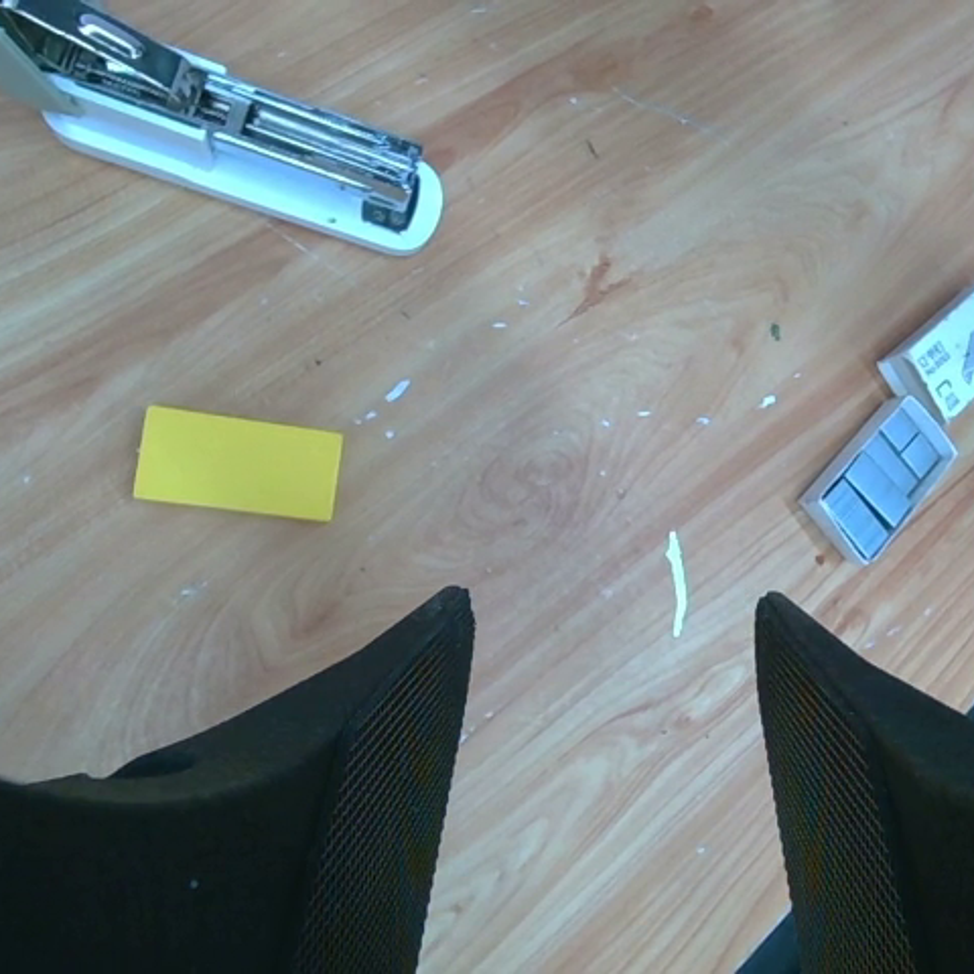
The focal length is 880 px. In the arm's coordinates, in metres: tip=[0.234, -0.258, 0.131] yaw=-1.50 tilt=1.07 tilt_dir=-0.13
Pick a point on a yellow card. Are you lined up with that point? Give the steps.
Yellow card: at (220, 461)
Spot straight below the gripper: (475, 615)
Gap right in the picture: about -0.073 m
Gap up in the picture: about 0.038 m
Picture right, in the arm's axes = (cos(yaw), sin(yaw)) = (cos(-1.50), sin(-1.50)) = (0.071, -0.997)
Picture up, in the arm's axes = (-sin(yaw), cos(yaw)) = (0.997, 0.071)
Move = gap right * picture right + gap up * picture up = -0.073 * (0.071, -0.997) + 0.038 * (0.997, 0.071) = (0.033, 0.075) m
Target = tip + move = (0.234, -0.258) + (0.033, 0.075) = (0.267, -0.183) m
Distance to move = sqrt(0.033^2 + 0.075^2) = 0.082 m
Lined up (within 0.02 m)? 0.082 >= 0.02, so no
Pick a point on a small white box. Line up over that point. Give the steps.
Small white box: at (948, 364)
Spot straight below the gripper: (475, 615)
Gap right in the picture: about 0.162 m
Gap up in the picture: about 0.093 m
Picture right, in the arm's axes = (cos(yaw), sin(yaw)) = (cos(-1.50), sin(-1.50)) = (0.071, -0.997)
Picture up, in the arm's axes = (-sin(yaw), cos(yaw)) = (0.997, 0.071)
Move = gap right * picture right + gap up * picture up = 0.162 * (0.071, -0.997) + 0.093 * (0.997, 0.071) = (0.104, -0.155) m
Target = tip + move = (0.234, -0.258) + (0.104, -0.155) = (0.338, -0.413) m
Distance to move = sqrt(0.104^2 + (-0.155)^2) = 0.187 m
Already lined up (within 0.02 m)? 0.187 >= 0.02, so no
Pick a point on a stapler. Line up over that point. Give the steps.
Stapler: at (141, 102)
Spot straight below the gripper: (475, 615)
Gap right in the picture: about -0.097 m
Gap up in the picture: about 0.123 m
Picture right, in the arm's axes = (cos(yaw), sin(yaw)) = (cos(-1.50), sin(-1.50)) = (0.071, -0.997)
Picture up, in the arm's axes = (-sin(yaw), cos(yaw)) = (0.997, 0.071)
Move = gap right * picture right + gap up * picture up = -0.097 * (0.071, -0.997) + 0.123 * (0.997, 0.071) = (0.116, 0.105) m
Target = tip + move = (0.234, -0.258) + (0.116, 0.105) = (0.350, -0.153) m
Distance to move = sqrt(0.116^2 + 0.105^2) = 0.156 m
Already lined up (within 0.02 m)? 0.156 >= 0.02, so no
